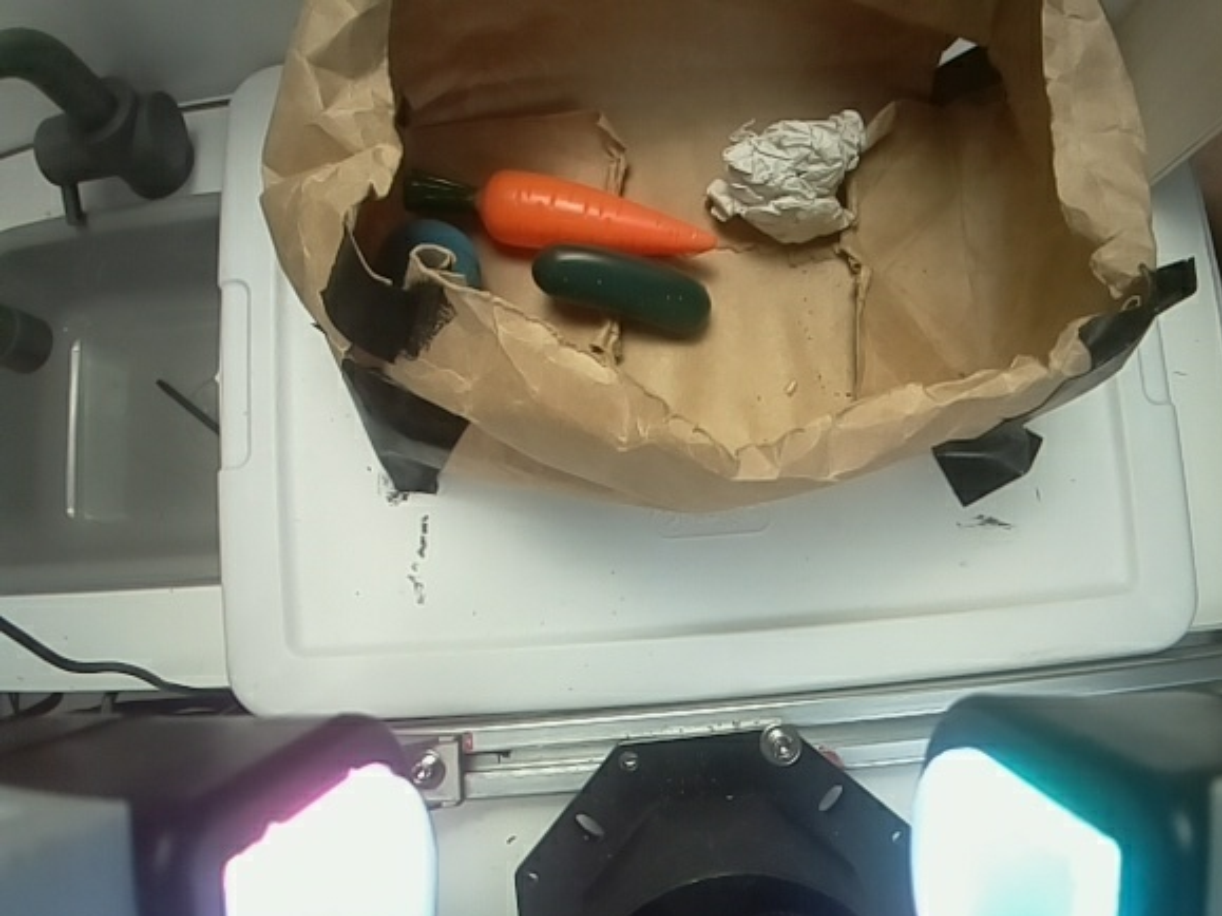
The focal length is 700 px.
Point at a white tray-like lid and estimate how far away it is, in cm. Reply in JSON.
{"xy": [720, 594], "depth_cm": 28.9}
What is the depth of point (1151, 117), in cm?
27.2
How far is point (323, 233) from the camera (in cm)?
18.0
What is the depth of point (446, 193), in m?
0.286
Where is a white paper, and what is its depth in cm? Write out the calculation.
Pixel: (794, 172)
Edge pixels: (710, 193), (848, 172)
Apparent size = √((848 - 710)² + (193 - 172)²) = 140 px
Actual size ≈ 5.6 cm
Distance = focal length · actual size / apparent size = 700 · 5.6 / 140 = 28.0 cm
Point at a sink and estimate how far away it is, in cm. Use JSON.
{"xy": [106, 402], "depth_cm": 32.2}
